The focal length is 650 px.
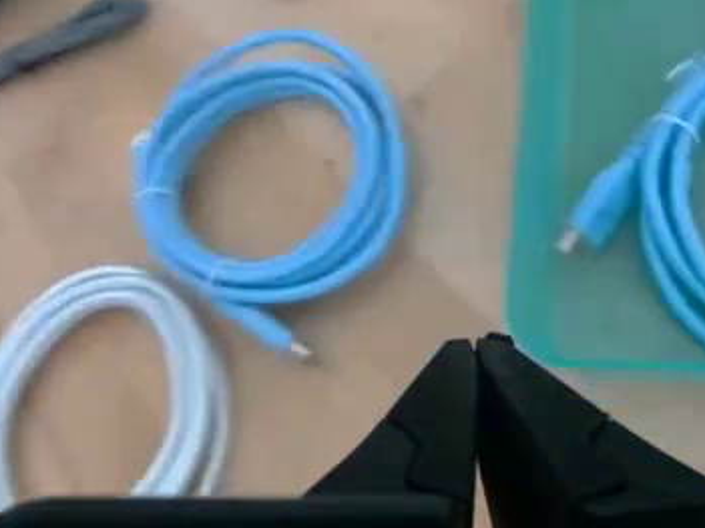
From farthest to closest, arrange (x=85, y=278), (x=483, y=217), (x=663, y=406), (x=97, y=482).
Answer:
(x=85, y=278) → (x=97, y=482) → (x=483, y=217) → (x=663, y=406)

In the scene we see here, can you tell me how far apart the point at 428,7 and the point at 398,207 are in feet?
0.381

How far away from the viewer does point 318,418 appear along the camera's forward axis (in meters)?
0.278

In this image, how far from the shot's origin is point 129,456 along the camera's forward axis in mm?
309

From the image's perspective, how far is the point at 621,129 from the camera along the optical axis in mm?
265

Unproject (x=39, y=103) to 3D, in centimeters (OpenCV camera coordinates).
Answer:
(-19.4, -10.0, 42.0)

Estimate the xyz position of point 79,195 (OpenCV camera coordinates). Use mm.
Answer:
(-153, -39, 379)

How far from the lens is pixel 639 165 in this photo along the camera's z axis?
0.796 ft

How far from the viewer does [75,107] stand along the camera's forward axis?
405 millimetres

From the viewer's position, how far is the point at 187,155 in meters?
0.346

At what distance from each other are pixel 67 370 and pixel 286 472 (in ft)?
0.447

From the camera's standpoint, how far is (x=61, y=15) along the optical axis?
17.45 inches

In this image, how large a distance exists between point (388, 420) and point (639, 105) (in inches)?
9.40

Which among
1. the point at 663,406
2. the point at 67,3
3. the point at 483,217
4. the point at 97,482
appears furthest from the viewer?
the point at 67,3

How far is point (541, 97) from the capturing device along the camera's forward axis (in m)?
0.284

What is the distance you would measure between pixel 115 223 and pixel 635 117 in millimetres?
268

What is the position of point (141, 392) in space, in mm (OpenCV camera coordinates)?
(-99, 61, 318)

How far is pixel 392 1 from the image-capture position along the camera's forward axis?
0.337m

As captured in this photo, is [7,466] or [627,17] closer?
[627,17]

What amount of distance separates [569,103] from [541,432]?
0.238 metres

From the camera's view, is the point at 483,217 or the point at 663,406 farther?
the point at 483,217

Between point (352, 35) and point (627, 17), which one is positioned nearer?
point (627, 17)

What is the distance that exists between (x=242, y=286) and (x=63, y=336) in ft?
0.383
